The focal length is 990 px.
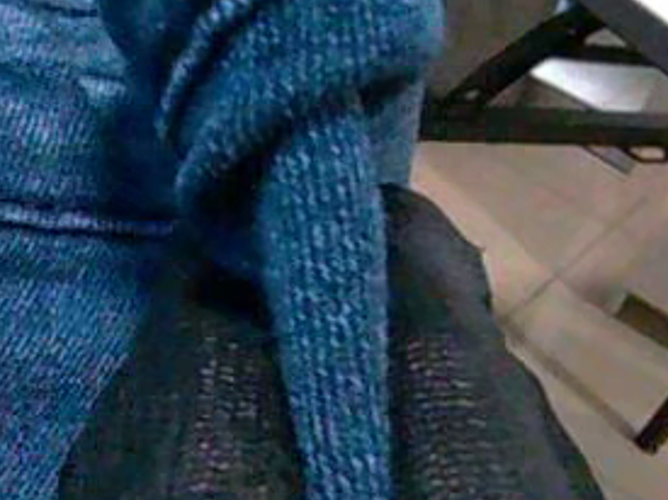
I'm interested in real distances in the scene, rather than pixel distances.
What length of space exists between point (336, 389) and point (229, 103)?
20 mm

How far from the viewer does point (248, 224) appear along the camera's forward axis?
67 mm

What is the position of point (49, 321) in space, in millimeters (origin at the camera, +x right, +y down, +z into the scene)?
(-28, 7, 95)

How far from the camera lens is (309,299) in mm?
63

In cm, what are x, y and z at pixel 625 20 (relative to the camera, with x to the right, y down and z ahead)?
(12.4, -9.9, 42.8)

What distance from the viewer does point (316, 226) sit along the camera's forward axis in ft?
0.206

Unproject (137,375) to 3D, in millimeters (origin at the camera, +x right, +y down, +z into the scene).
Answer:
(-13, 8, 66)

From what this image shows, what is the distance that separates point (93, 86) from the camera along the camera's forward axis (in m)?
0.086

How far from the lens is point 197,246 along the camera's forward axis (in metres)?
0.072

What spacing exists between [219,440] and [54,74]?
0.132 feet

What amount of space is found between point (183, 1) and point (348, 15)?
1.2cm

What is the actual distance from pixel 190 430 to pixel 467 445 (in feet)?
0.054

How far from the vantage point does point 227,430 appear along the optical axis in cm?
6.1

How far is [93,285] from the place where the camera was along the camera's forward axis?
3.84 inches

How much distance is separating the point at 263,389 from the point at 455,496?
0.013 metres

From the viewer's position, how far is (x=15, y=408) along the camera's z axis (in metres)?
0.093

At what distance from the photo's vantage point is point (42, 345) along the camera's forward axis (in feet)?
0.311
